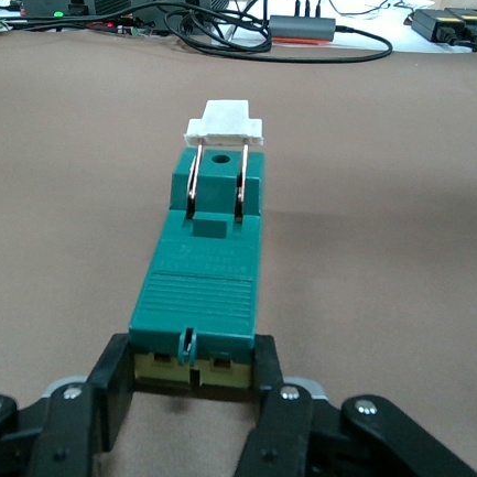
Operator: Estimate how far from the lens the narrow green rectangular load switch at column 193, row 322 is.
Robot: 15 cm
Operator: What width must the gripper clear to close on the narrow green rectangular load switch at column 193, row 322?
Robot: 4 cm
